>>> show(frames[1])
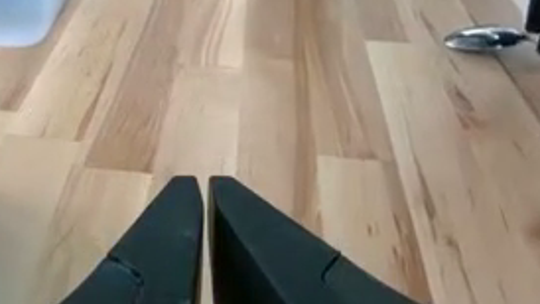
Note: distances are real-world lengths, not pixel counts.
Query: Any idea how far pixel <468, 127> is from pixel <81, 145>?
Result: Approximately 23.2 centimetres.
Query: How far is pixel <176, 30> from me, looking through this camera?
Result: The camera is 47.6 centimetres from pixel <176, 30>.
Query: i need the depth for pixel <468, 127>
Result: That's 41.3 centimetres.
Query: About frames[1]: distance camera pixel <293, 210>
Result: Approximately 33.6 centimetres.
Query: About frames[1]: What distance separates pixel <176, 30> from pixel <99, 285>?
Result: Approximately 42.7 centimetres.
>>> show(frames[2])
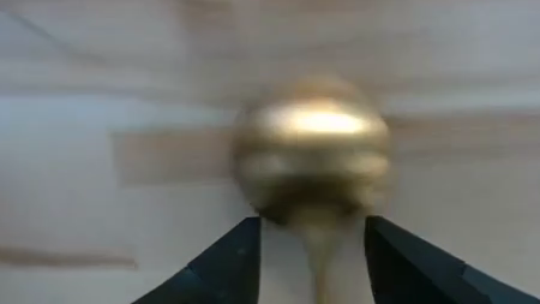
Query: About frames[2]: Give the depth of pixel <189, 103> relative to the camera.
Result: It's about 10.9 centimetres away.
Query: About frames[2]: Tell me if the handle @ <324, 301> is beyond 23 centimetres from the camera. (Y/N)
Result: N
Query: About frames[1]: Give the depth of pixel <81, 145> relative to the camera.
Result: Close to 35.6 centimetres.
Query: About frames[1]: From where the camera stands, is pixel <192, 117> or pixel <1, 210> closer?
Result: Pixel <1, 210> is closer.
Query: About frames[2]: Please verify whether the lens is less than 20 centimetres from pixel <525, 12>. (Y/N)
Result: Y
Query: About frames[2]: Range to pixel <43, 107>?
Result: 11.2 centimetres or so.
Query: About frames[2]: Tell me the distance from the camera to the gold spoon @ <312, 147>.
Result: Approximately 9.5 centimetres.
